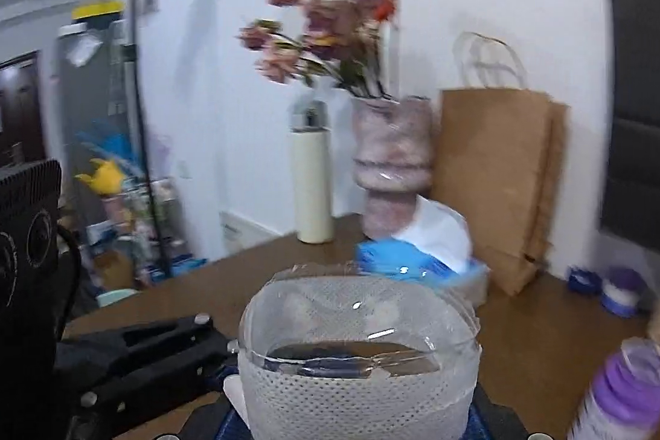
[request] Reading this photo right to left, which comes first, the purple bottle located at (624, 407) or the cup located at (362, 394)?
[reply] the purple bottle
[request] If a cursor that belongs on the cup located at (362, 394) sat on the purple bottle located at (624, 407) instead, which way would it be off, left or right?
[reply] right
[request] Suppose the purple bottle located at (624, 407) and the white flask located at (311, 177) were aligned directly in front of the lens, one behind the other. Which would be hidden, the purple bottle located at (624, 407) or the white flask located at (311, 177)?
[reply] the white flask
